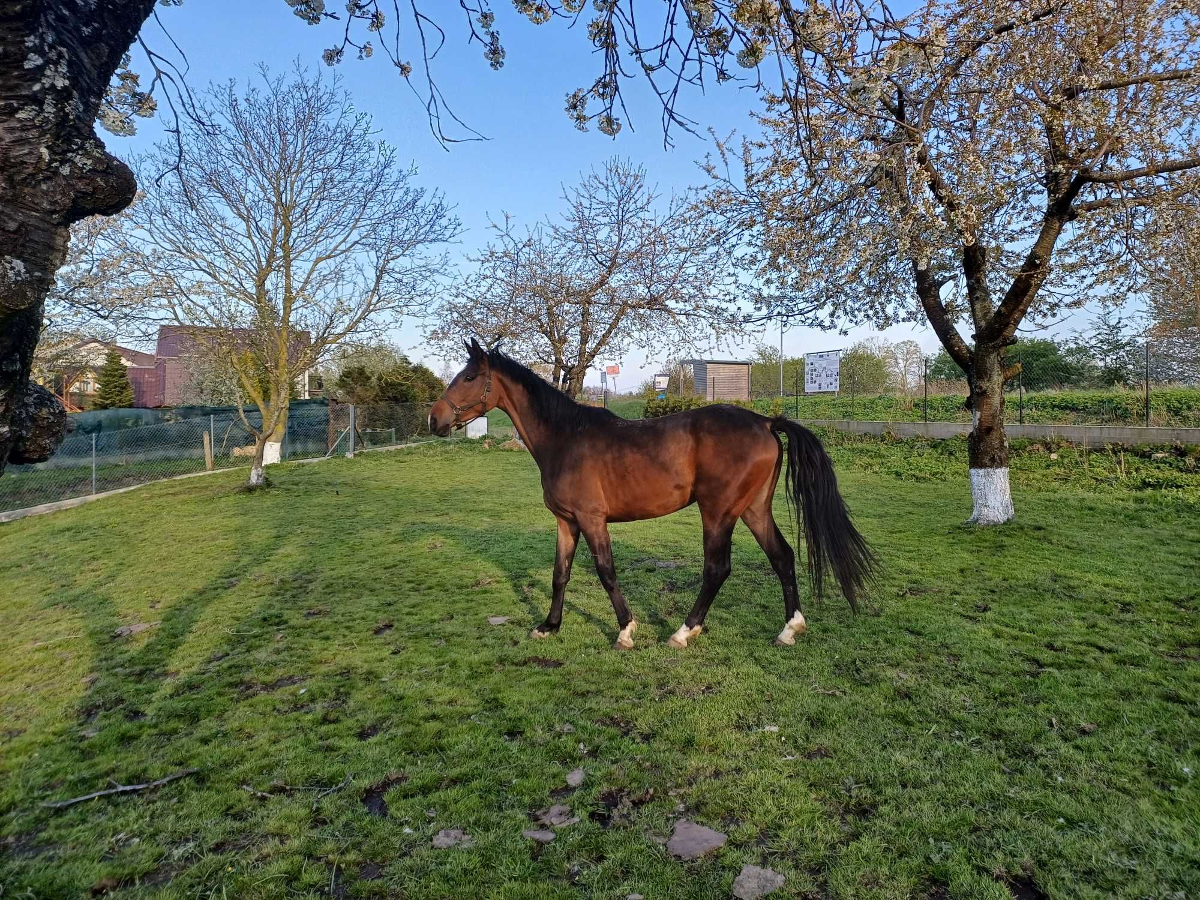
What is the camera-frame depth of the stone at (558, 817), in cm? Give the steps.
Edges: (539, 823), (578, 818)
Real size across the view ≈ 15.0 cm
Size in the image = √((578 - 539)² + (823 - 818)²) = 39 px
Focal length ≈ 600 px
Distance = focal length × real size / size in the image = 600 × 15.0 / 39 = 230.8 cm
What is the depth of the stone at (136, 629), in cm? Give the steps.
Edges: (113, 633), (158, 624)
Real size across the view ≈ 34.3 cm
Size in the image = √((158 - 113)² + (633 - 624)²) = 46 px
Distance = focal length × real size / size in the image = 600 × 34.3 / 46 = 447.4 cm
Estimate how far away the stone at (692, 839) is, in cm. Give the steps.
Edges: (674, 826), (723, 844)
Real size across the view ≈ 18.8 cm
Size in the image = √((723 - 674)² + (844 - 826)²) = 52 px
Distance = focal length × real size / size in the image = 600 × 18.8 / 52 = 216.9 cm
